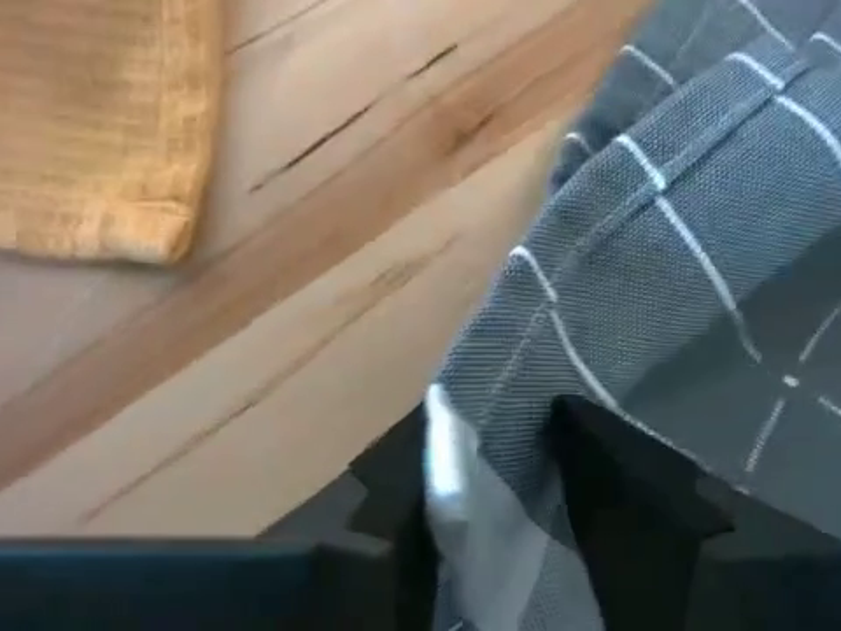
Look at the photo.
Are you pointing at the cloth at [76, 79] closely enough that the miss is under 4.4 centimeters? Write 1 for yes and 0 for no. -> 0
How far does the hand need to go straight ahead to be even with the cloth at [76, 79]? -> roughly 30 millimeters
